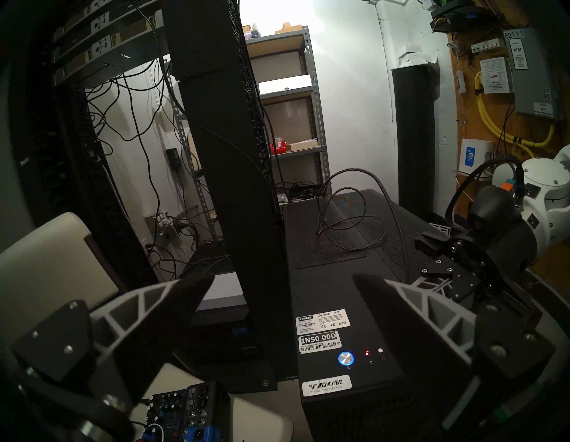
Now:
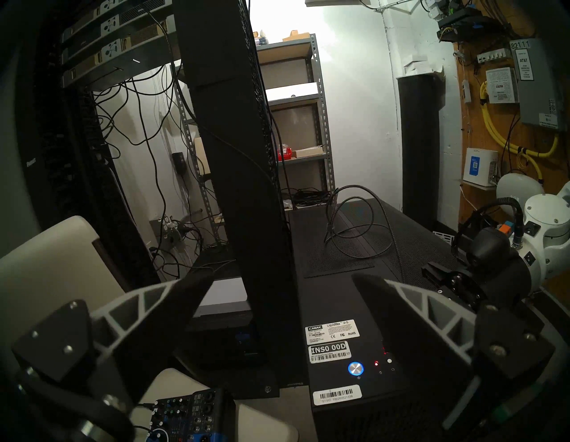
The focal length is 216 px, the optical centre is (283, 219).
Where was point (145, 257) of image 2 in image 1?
[140, 253]
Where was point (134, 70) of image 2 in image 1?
[125, 66]
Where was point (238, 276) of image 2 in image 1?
[232, 270]
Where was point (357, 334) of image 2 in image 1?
[348, 324]
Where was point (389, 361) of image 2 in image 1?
[380, 350]
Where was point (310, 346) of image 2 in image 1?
[300, 336]
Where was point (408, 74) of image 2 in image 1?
[402, 65]
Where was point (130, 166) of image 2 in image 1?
[123, 163]
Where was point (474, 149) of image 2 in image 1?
[469, 140]
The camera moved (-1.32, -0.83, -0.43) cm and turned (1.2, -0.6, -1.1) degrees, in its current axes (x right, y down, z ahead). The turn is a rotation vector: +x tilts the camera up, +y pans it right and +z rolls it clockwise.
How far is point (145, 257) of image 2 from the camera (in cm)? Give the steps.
In image 1: (140, 253)
Lens distortion: too large to triangulate
Depth ≈ 93.7 cm
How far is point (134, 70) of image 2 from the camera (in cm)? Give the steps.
In image 1: (125, 66)
Lens distortion: too large to triangulate
Depth ≈ 61.7 cm
